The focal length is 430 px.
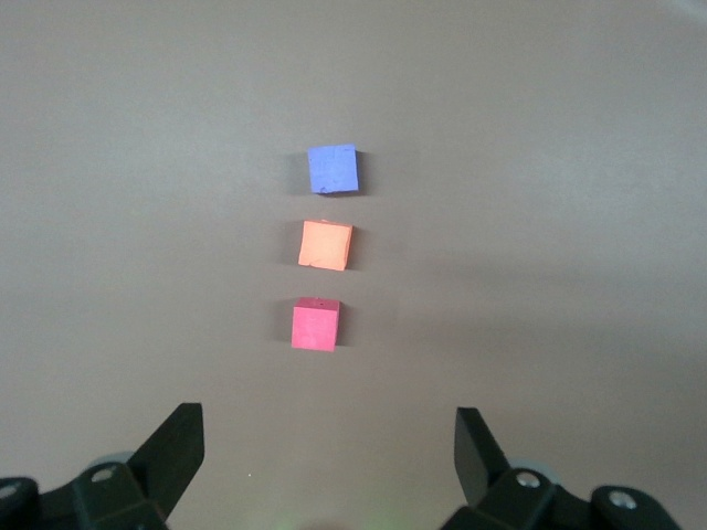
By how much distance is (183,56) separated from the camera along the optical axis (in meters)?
0.60

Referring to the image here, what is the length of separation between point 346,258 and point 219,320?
22.9 centimetres

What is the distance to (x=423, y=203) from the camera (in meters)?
0.62

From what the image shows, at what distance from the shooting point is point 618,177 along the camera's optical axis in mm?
610

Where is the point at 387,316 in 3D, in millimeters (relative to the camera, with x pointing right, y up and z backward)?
(46, -70, -648)

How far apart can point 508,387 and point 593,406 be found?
0.453 ft

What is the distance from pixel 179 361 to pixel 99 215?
24.9 cm

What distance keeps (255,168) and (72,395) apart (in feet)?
1.53

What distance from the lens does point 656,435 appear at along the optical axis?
0.67 metres

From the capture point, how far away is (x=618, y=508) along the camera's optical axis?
94mm

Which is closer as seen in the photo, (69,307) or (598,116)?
(598,116)

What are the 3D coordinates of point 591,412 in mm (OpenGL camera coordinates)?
(366, -223, -663)

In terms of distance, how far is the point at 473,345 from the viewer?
25.64 inches

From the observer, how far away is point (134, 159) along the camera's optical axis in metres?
0.62

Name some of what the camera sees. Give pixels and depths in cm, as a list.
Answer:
- purple-blue cube [334, 168]: 56.0 cm
- orange block [326, 244]: 57.4 cm
- pinkish-red cube [315, 325]: 59.3 cm

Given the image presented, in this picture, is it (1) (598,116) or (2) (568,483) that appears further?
(2) (568,483)

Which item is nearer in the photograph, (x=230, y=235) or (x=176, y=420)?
(x=176, y=420)

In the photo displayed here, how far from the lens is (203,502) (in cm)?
70.2
